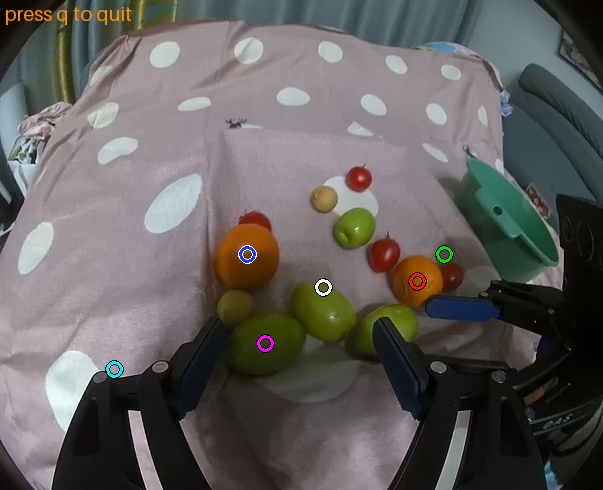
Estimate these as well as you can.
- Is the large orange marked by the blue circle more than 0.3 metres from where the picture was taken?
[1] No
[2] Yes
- [1] No
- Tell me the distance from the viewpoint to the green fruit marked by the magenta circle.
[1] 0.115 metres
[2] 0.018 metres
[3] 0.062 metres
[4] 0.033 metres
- [1] 0.115 metres
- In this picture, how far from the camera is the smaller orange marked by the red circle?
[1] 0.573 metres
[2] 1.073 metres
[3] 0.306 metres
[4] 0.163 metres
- [4] 0.163 metres
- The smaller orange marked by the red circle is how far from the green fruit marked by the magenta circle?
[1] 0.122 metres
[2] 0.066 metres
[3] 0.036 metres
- [1] 0.122 metres
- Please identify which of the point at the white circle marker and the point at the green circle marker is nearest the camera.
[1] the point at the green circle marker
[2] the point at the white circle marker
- [2] the point at the white circle marker
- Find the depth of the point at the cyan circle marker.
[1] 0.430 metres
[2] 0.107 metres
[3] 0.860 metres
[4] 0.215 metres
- [2] 0.107 metres
